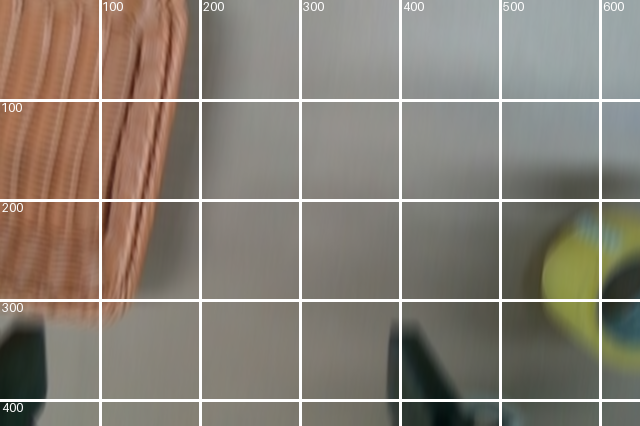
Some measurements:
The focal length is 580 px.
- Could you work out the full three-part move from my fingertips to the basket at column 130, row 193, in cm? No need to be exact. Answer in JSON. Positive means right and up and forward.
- {"right_cm": -8, "up_cm": 0, "forward_cm": 26}
